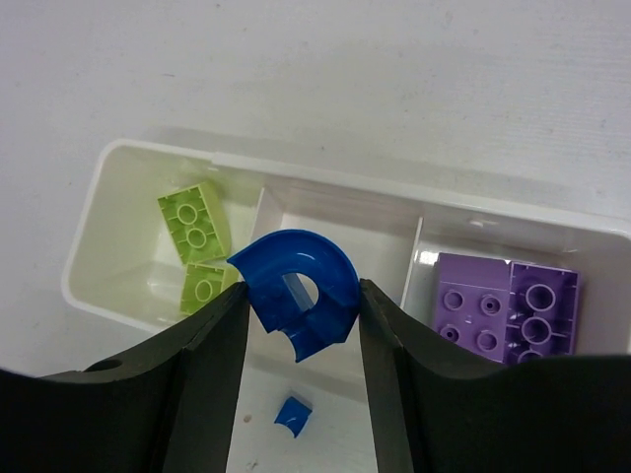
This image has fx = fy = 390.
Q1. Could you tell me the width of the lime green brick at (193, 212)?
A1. 3.6 cm

